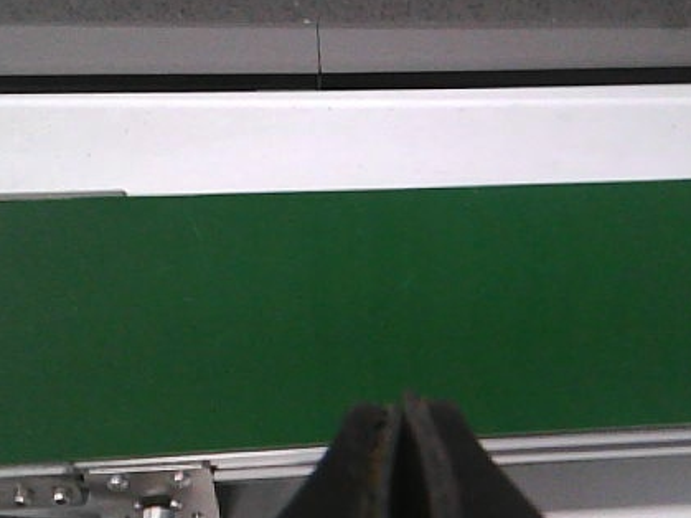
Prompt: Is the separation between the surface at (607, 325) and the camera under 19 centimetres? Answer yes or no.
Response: No

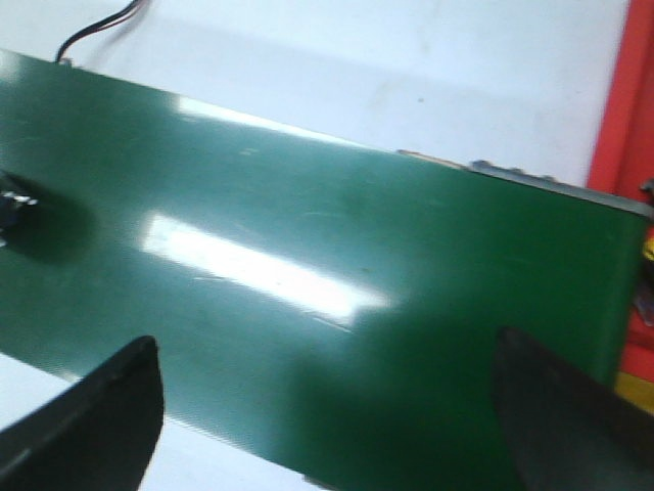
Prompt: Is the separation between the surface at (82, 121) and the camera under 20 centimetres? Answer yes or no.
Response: No

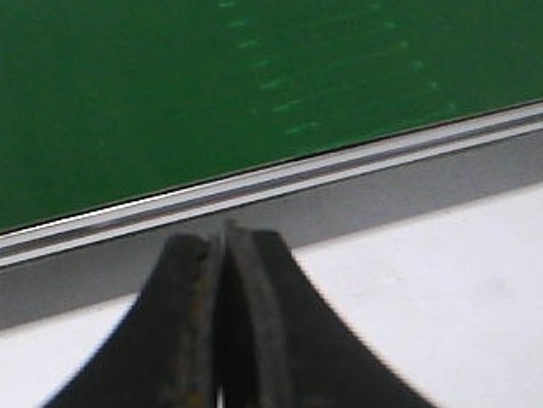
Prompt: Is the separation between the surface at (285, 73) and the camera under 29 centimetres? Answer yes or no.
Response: No

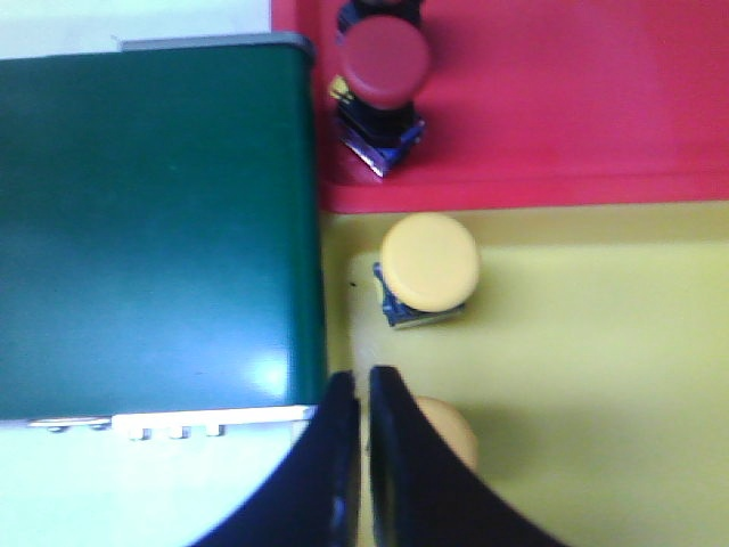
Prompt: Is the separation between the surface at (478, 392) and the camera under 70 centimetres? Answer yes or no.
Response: Yes

